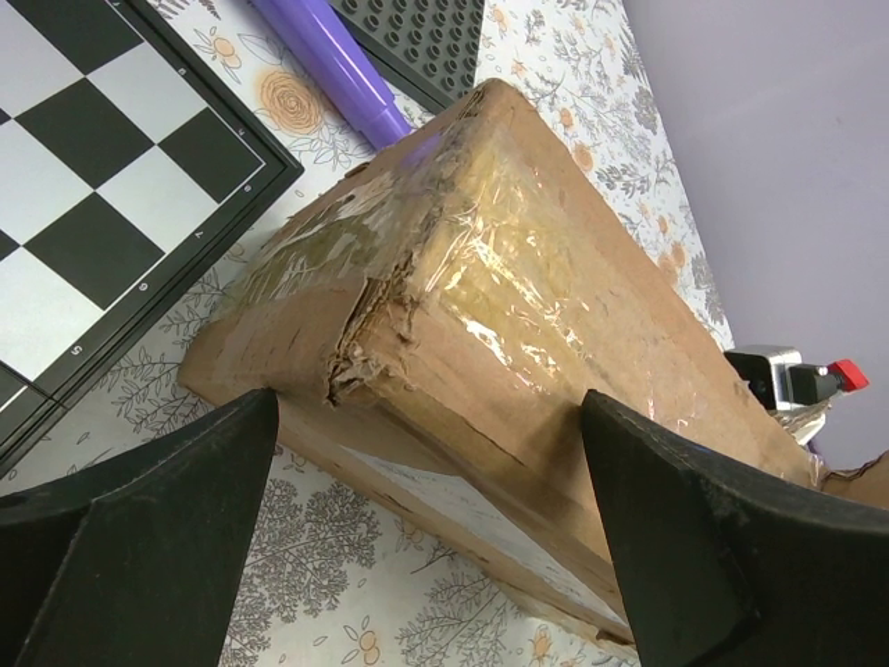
**Which is closer to the gripper's fingertips, the purple marker at (x=310, y=28) or the box at (x=434, y=316)?**
The box

